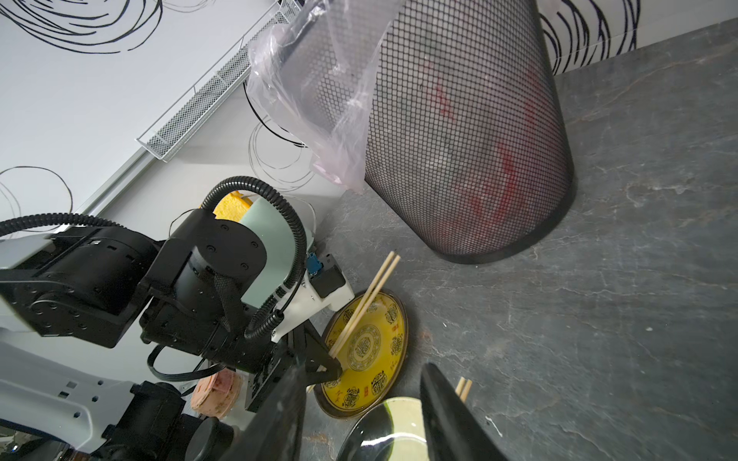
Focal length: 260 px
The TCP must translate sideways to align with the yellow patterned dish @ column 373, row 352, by 1 cm to the right.
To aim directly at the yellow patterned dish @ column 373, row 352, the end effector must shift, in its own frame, down.
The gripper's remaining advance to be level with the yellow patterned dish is 15 cm.
